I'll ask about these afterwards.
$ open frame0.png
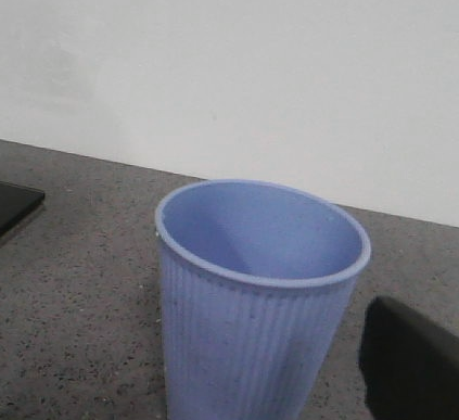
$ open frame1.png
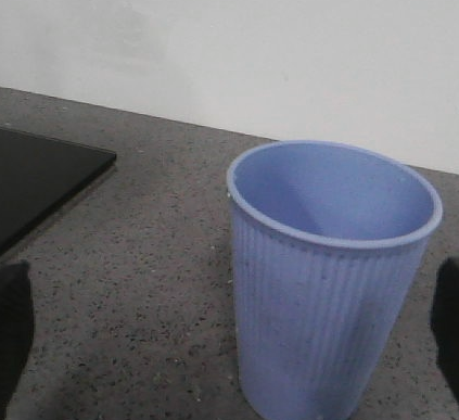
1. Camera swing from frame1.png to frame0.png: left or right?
right
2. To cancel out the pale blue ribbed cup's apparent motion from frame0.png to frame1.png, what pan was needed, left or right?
right
